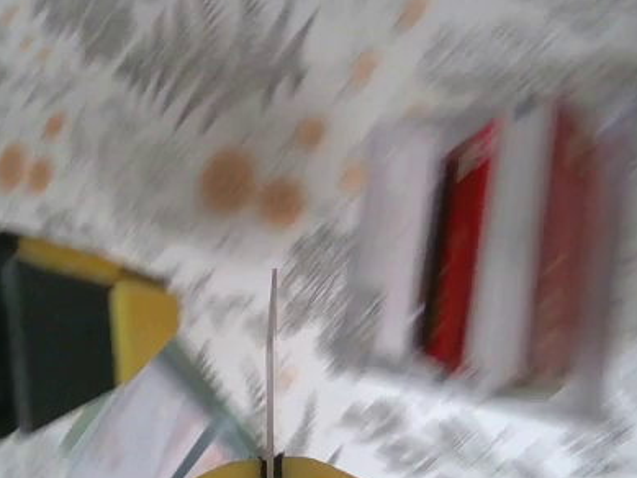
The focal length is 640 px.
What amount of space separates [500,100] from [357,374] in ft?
0.46

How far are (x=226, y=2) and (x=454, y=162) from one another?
8.46 inches

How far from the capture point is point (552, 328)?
217mm

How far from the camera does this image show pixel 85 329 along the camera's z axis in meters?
0.20

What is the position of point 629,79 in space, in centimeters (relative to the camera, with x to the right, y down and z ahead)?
(12.4, -6.4, 26.7)

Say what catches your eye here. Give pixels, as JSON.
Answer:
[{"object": "single card", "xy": [272, 349]}]

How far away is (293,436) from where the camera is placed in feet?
1.01

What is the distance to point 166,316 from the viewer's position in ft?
0.75

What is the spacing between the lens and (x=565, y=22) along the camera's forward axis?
284mm

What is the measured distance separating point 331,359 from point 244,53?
0.19 metres

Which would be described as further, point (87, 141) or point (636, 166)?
point (87, 141)

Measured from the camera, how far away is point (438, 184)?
241 millimetres

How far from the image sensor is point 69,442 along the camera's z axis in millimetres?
383

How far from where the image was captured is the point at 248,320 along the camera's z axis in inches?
13.21

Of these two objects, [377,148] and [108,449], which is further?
[108,449]

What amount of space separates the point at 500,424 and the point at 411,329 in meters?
0.07

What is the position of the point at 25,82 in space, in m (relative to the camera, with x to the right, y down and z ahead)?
(-0.230, -0.123, 0.485)

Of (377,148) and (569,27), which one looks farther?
(377,148)
